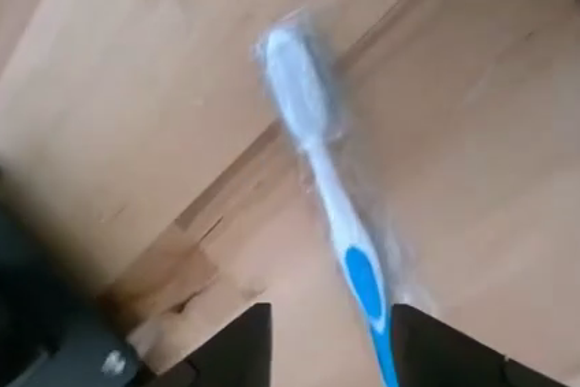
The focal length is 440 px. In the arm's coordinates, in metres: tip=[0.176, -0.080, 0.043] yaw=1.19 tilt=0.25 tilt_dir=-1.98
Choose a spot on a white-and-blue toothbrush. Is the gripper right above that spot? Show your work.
White-and-blue toothbrush: pixel (324, 179)
Where the gripper would land: (361, 249)
Error right in the image ≈ -0.014 m
Error up in the image ≈ 0.025 m
Image right, in the arm's axes = (cos(yaw), sin(yaw)) = (cos(1.19), sin(1.19)) = (0.372, 0.928)
Image up, in the arm's axes = (-sin(yaw), cos(yaw)) = (-0.928, 0.372)
Move = error right · image right + error up · image up = -0.014 · (0.372, 0.928) + 0.025 · (-0.928, 0.372) = (-0.028, -0.004) m
New position = tip + move = (0.176, -0.080) + (-0.028, -0.004) = (0.148, -0.084) m
Length of the move = √((-0.028)² + (-0.004)²) = 0.028 m
Lined up (within 0.02 m)? 0.028 ≥ 0.02, so no
